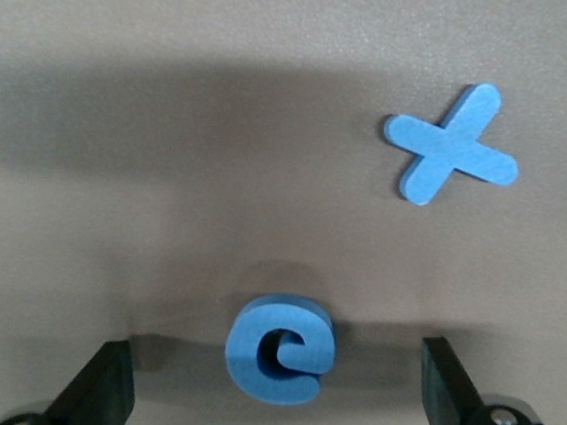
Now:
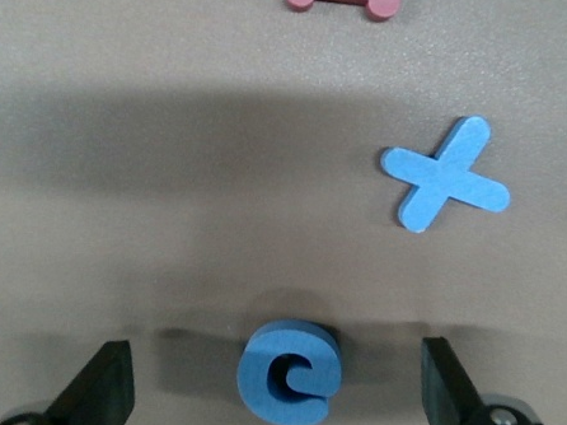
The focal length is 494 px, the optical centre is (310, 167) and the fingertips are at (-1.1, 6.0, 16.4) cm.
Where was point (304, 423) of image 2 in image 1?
[294, 400]
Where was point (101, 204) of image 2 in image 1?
[89, 183]
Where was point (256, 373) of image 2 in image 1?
[245, 349]
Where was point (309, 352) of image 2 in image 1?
[301, 327]
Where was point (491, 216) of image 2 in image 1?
[497, 190]
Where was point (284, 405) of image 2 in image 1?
[274, 382]
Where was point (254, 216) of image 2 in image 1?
[250, 188]
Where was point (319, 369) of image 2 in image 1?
[312, 345]
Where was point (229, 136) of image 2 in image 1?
[224, 101]
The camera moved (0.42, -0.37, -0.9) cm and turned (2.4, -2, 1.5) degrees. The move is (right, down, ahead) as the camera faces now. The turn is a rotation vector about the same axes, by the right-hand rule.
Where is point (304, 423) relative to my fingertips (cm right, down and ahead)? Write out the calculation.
In image 1: (294, 400)
Lens distortion: small
With the camera's turn undone = (294, 400) rotated by (-2.4, 2, -1.5) degrees = (318, 426)
Shift in x = 318 − 304 = 14 px
Pixels from centre = 318 − 310 = 8 px
Depth = (focal length × move right − pixels from centre × move ahead) ÷ shift = (494 × 0.42 − 8 × (-0.9)) ÷ 14 = (207.48 − (-7.2)) ÷ 14 = 214.68 ÷ 14 = 15.3 cm
Right of the camera = (x − centre x) × depth ÷ focal length = (304 − 310) × 15.3 ÷ 494 = -0.2 cm
Down from the camera = (y − centre y) × depth ÷ focal length = (423 − 167) × 15.3 ÷ 494 = 7.9 cm
From the fingertips = (right, down, depth) − fingertips = (-0.2, 7.9, 15.3) − (-1.1, 6.0, 16.4) = (0.9, 1.9, -1.1) cm
Between the fingers? no
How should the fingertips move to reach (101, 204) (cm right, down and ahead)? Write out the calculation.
In image 1: (89, 183)
Lens distortion: small
With the camera's turn undone = (89, 183) rotated by (-2.4, 2, -1.5) degrees = (110, 209)
Shift in x = 110 − 101 = 9 px, too small to triangulate
Depth ≈ 14.8 cm
Right of the camera = (x − centre x) × depth ÷ focal length = (101 − 310) × 14.8 ÷ 494 = -6.3 cm
Down from the camera = (y − centre y) × depth ÷ focal length = (204 − 167) × 14.8 ÷ 494 = 1.1 cm
From the fingertips = (right, down, depth) − fingertips = (-6.3, 1.1, 14.8) − (-1.1, 6.0, 16.4) = (-5.2, -4.9, -1.6) cm
Between the fingers? no
